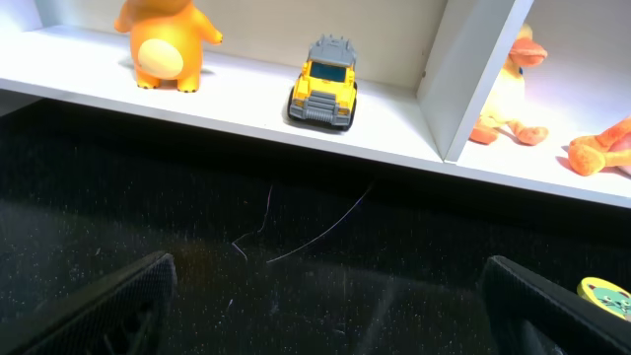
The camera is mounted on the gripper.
Could you estimate how far point (x=449, y=53) is from the camera?
~326 mm

delta depth point (x=513, y=246) vs point (x=175, y=58)?
~53 mm

So how far away from us is point (x=586, y=210) in this picture?
~440 mm

Estimate the camera's range to point (x=277, y=277).
~274 mm

How far off is point (x=235, y=325) from point (x=586, y=210)?
~490 mm

